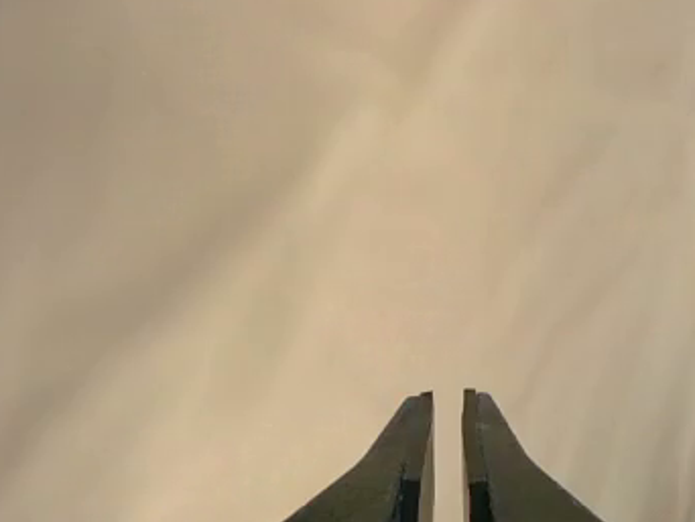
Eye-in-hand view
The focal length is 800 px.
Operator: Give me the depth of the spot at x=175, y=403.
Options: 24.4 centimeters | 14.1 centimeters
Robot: 24.4 centimeters
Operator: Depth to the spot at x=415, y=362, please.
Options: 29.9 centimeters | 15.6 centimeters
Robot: 29.9 centimeters
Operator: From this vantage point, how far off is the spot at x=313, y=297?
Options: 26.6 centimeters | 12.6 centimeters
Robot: 26.6 centimeters
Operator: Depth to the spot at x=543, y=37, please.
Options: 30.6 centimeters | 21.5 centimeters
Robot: 30.6 centimeters
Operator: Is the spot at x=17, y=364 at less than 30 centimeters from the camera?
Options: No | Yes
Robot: Yes
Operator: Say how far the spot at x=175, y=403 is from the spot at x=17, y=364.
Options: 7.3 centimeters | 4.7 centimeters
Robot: 4.7 centimeters
